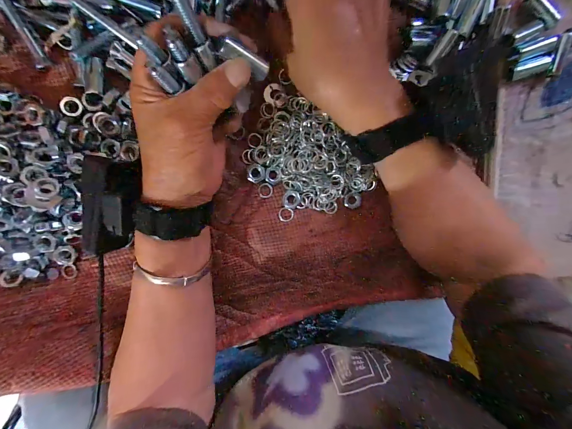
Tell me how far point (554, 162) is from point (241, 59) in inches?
11.99

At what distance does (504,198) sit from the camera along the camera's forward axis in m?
0.260

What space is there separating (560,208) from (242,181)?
12.76 inches

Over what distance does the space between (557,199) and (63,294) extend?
0.480 m

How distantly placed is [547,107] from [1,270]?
1.680ft

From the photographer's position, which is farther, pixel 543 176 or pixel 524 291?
pixel 543 176

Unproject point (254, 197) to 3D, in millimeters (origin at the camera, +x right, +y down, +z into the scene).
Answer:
(-29, -16, 245)

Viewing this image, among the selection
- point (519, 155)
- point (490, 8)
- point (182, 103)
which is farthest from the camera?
point (519, 155)

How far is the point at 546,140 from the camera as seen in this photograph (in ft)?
0.823

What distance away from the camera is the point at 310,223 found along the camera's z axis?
0.836 ft

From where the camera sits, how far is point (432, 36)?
9.31 inches

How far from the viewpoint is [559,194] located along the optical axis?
0.266m

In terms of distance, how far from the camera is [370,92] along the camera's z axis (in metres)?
0.195

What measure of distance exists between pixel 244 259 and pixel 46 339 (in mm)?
176

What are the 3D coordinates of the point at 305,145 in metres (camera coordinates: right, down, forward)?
(0.018, -0.062, 0.235)

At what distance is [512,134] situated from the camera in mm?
251

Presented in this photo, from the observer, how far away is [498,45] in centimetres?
22.7

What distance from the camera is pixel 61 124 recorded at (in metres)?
0.208

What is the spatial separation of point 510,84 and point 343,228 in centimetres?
20.0

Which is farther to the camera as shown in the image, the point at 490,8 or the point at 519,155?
the point at 519,155

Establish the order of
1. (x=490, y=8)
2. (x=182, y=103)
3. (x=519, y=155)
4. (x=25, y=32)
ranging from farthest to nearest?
(x=519, y=155)
(x=490, y=8)
(x=25, y=32)
(x=182, y=103)

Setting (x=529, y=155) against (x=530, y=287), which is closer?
(x=530, y=287)

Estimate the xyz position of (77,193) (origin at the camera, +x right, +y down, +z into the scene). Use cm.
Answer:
(-16.8, -1.7, 21.1)
